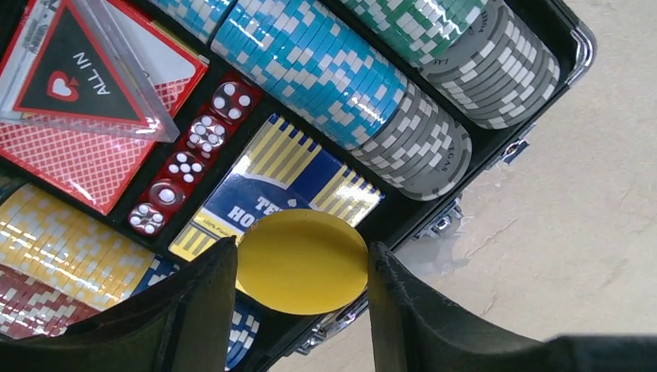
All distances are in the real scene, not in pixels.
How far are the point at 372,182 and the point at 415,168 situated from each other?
30 mm

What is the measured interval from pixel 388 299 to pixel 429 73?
0.099 m

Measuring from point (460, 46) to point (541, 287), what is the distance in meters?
0.186

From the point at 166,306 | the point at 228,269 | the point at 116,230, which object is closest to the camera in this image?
the point at 166,306

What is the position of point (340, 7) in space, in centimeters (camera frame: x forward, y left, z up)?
(15.4, -0.5, 6.9)

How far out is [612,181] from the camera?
22.5cm

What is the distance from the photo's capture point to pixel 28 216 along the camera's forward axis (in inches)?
6.94

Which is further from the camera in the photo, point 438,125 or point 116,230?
point 116,230

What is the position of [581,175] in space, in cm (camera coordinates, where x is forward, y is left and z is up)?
(22.2, -13.9, 0.6)

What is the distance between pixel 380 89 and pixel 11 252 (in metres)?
0.173

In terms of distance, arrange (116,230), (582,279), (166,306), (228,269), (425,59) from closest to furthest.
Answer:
(166,306), (228,269), (425,59), (116,230), (582,279)

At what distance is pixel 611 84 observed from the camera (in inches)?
7.84

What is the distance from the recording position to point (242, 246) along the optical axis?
0.144 metres

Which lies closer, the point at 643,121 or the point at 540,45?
the point at 540,45

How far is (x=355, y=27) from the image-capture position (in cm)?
15.9

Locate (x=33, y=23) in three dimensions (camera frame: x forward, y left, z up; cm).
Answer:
(14.3, 10.7, 5.9)

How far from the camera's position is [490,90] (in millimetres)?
151

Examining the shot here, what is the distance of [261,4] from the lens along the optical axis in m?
0.134

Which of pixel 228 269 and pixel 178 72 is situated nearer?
pixel 228 269

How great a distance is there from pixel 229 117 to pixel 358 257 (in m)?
0.080

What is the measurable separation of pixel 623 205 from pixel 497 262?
7.7 cm

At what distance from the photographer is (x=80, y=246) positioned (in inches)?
7.25

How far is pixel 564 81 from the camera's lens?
0.523 ft
